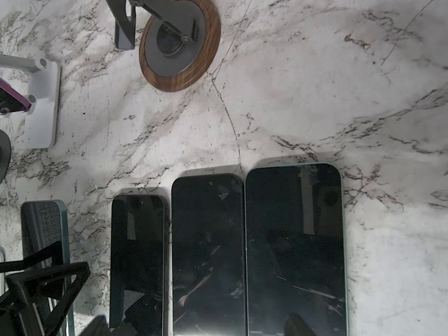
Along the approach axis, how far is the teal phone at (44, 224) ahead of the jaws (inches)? approx. 6.4 in
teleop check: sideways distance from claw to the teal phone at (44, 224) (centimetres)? 15.5 cm to the left
